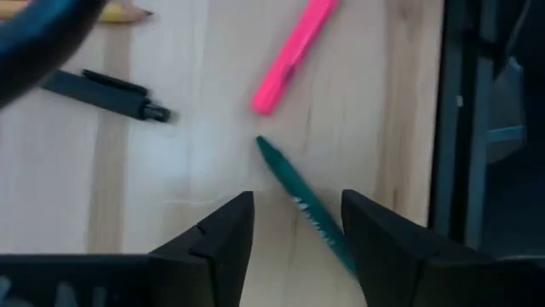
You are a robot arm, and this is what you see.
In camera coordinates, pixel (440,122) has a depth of 4.5 in.
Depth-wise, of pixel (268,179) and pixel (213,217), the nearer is pixel (213,217).
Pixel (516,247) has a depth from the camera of 4.4 in.
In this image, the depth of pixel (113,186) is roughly 4.7 in.
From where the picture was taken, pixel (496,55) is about 4.4 in away.
